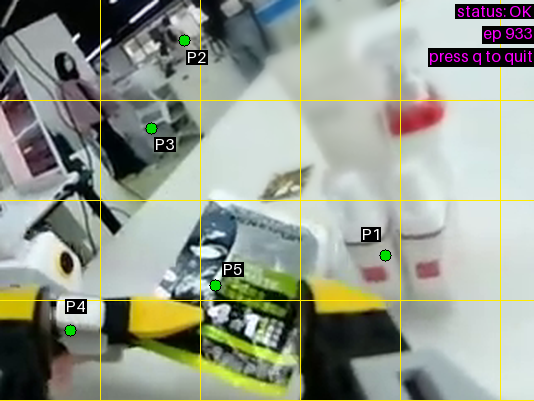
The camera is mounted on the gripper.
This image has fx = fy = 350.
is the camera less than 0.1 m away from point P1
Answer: No.
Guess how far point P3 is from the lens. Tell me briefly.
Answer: 3.378 m, roughly.
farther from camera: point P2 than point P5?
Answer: Yes.
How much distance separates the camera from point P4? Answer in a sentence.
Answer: The depth is 0.195 m.
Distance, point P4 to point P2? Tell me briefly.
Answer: Roughly 4.696 m in a straight line.
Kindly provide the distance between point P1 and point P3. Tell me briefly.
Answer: Looks like 3.500 m.
